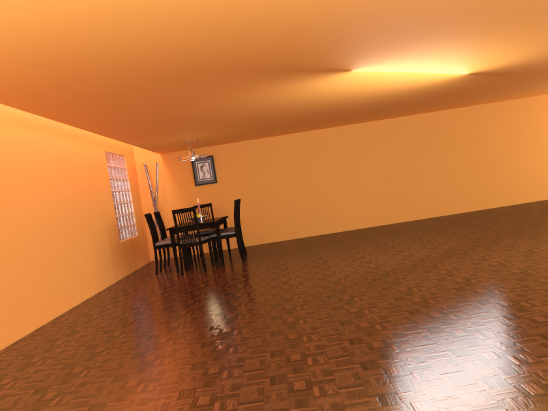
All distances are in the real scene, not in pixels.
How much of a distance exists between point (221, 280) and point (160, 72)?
9.42 feet

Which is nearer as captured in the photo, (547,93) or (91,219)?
(91,219)

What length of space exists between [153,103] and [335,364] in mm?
2900

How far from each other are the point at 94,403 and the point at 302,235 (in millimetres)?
6932

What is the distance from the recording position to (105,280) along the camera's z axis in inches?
274

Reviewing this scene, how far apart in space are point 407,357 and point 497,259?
2477 millimetres

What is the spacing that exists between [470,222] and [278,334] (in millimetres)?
5205

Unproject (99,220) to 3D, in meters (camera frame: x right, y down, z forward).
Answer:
(-2.13, 0.18, 7.07)

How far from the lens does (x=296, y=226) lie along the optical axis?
9494mm

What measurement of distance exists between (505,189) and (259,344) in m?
7.40

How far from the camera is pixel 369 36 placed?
360 cm

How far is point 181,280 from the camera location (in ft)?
21.5

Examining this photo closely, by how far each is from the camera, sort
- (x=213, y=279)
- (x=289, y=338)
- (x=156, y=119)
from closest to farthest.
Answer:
(x=289, y=338), (x=156, y=119), (x=213, y=279)

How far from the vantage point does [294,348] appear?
10.1 feet

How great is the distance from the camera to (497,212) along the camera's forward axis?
8.65 meters

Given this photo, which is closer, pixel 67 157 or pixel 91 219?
pixel 67 157

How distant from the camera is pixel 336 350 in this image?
116 inches

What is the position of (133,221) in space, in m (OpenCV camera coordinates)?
(-2.14, 0.24, 8.80)

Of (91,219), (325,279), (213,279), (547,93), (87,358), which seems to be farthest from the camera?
(547,93)

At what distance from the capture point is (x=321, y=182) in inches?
373

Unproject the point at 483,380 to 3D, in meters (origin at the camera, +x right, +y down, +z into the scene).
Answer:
(0.81, 0.68, 2.24)

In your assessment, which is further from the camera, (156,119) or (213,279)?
(213,279)
